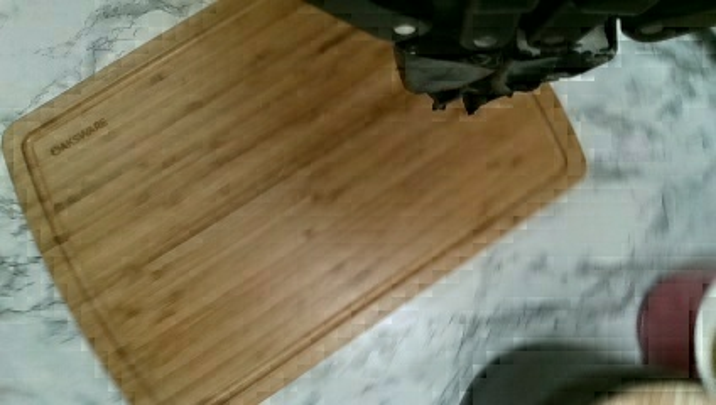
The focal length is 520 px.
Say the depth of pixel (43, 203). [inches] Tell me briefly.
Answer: Along the camera's viewing axis, pixel (43, 203) is 16.4 in out.
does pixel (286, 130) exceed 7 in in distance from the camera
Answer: Yes.
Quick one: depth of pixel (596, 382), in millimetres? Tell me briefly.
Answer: The z-distance from the camera to pixel (596, 382) is 296 mm.
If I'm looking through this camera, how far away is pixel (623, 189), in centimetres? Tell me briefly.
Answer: Seen from the camera, pixel (623, 189) lies at a depth of 45.0 cm.
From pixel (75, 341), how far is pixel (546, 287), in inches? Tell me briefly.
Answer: Pixel (546, 287) lies at a distance from pixel (75, 341) of about 14.8 in.
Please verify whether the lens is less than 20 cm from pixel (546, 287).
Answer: No.
